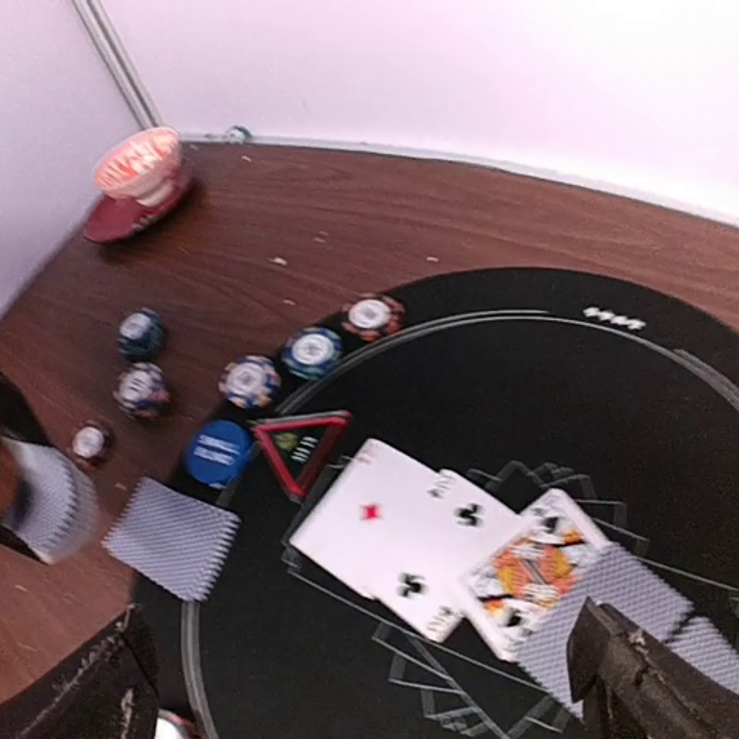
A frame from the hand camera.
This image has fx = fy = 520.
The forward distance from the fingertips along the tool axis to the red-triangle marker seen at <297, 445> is 231mm.
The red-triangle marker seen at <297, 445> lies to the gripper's left.
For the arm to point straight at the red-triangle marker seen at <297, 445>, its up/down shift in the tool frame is 100mm down.
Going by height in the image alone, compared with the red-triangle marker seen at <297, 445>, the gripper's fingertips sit lower.
